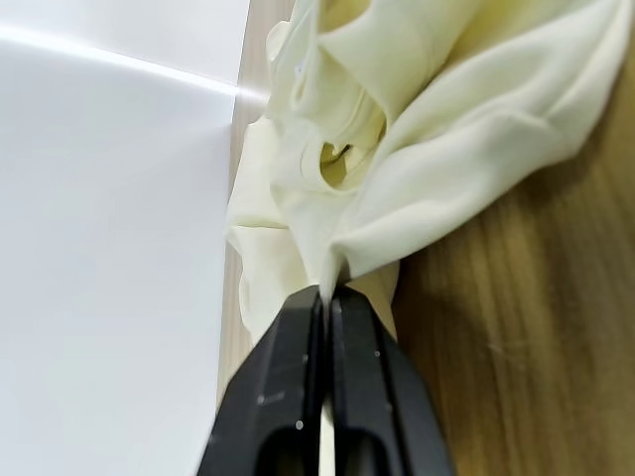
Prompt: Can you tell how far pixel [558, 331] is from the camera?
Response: It's about 3.1 in away.

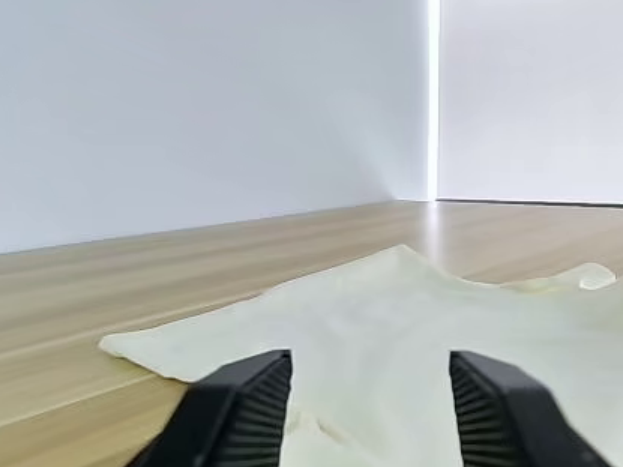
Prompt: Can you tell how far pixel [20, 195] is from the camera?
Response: It's about 23.8 in away.

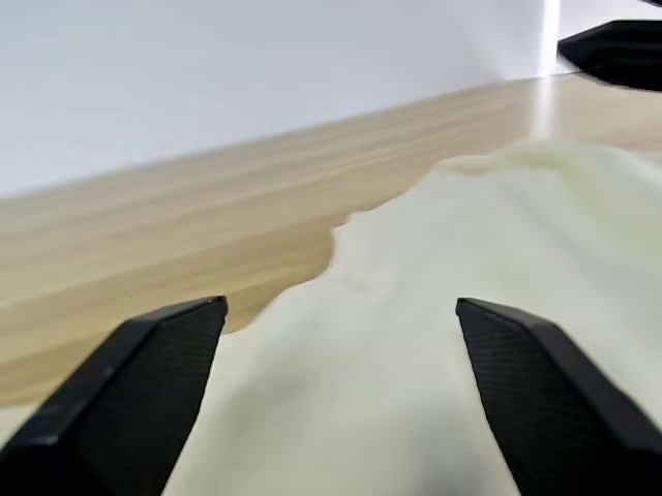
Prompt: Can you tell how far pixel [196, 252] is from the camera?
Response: It's about 10.2 in away.

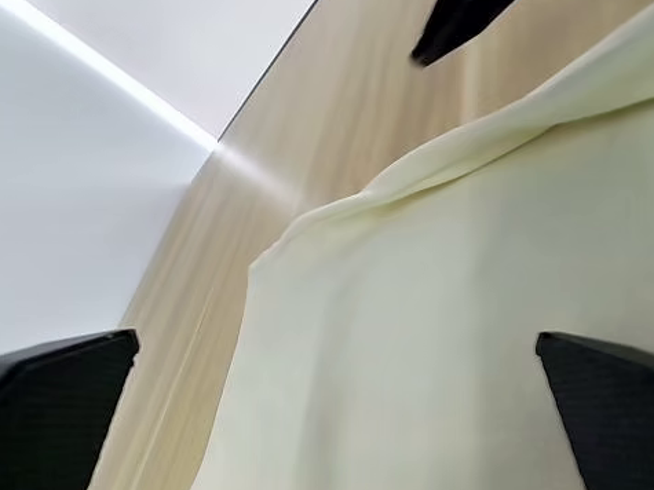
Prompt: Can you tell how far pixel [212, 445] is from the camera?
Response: It's about 9.2 in away.

